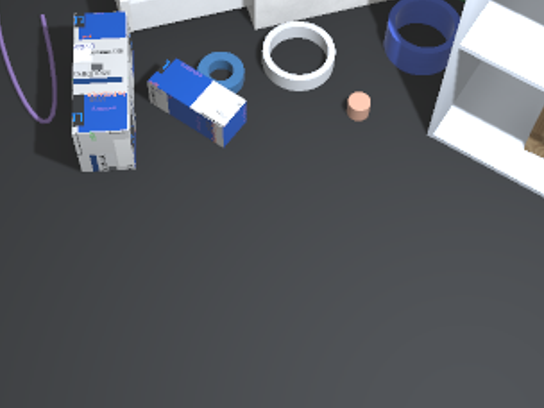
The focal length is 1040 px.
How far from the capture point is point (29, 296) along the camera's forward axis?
117.7 centimetres

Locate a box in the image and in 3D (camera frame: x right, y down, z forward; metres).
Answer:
(102,92), at (-0.195, -0.129, 1.199)

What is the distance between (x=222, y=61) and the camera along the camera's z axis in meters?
1.31

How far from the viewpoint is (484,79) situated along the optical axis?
1319 mm

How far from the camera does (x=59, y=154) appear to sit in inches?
49.69

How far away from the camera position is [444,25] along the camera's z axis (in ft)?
4.41
